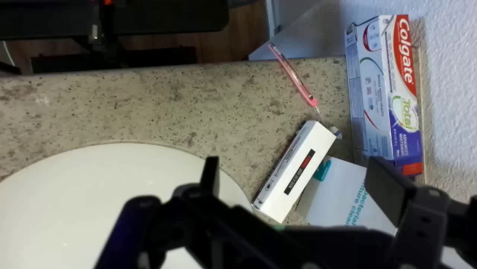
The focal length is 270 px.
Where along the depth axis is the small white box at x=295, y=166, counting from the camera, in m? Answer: About 0.417 m.
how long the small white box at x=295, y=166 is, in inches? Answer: Approximately 6.3 in.
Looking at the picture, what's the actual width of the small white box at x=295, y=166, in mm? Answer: My estimate is 56 mm.
